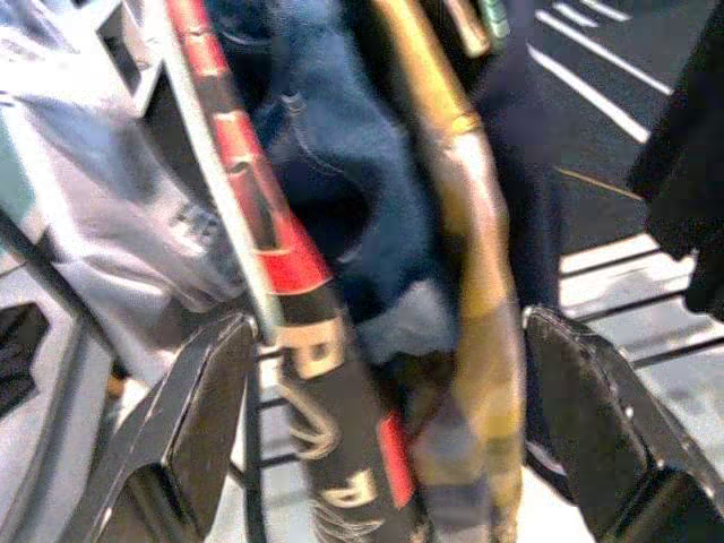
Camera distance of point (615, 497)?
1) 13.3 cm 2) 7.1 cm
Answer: 2) 7.1 cm
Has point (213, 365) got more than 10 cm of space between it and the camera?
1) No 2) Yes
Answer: 1) No
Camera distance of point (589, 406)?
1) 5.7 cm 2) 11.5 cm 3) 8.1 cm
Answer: 3) 8.1 cm
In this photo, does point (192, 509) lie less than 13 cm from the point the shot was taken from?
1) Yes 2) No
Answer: 1) Yes
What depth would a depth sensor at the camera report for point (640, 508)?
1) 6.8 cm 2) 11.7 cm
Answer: 1) 6.8 cm
